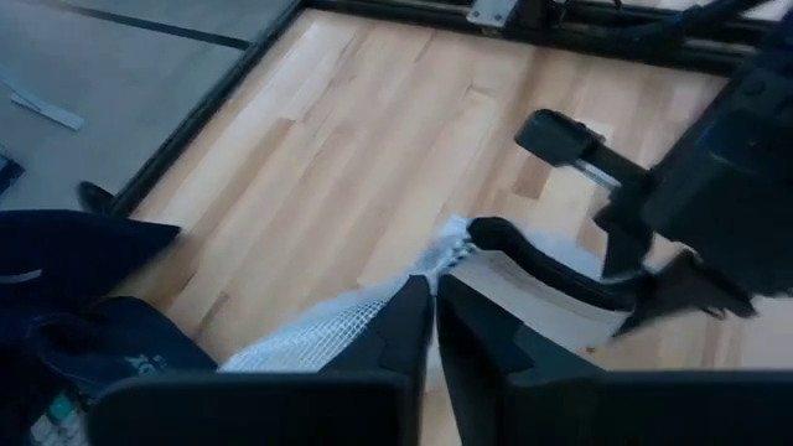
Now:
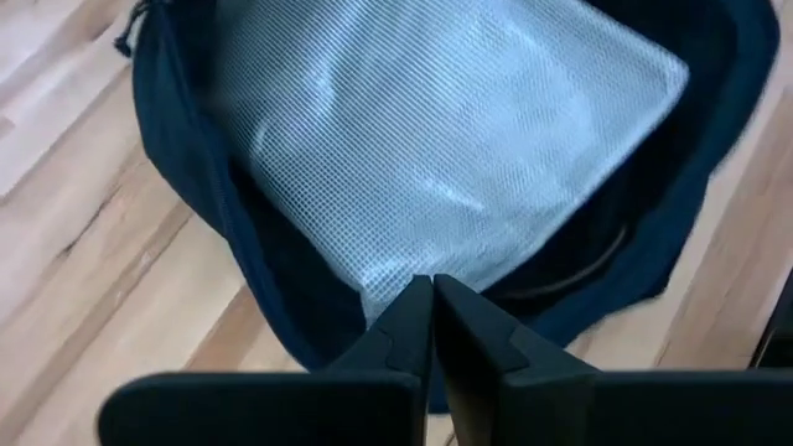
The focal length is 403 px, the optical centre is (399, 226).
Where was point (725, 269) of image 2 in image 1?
out of view
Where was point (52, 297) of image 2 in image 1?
out of view
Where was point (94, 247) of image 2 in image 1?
out of view
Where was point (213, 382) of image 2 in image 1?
on the gripper
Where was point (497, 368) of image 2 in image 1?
on the gripper
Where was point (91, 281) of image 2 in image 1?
out of view
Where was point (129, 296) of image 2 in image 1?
out of view
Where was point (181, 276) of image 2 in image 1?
out of view
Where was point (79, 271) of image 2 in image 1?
out of view
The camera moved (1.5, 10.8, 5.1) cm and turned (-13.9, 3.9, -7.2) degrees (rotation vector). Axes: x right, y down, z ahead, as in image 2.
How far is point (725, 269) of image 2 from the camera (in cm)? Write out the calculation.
Same point in image 1: out of view, so can't triangulate
Depth ≈ 27.3 cm
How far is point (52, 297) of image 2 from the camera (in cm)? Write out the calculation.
Same point in image 1: out of view, so can't triangulate
Depth ≈ 30.3 cm
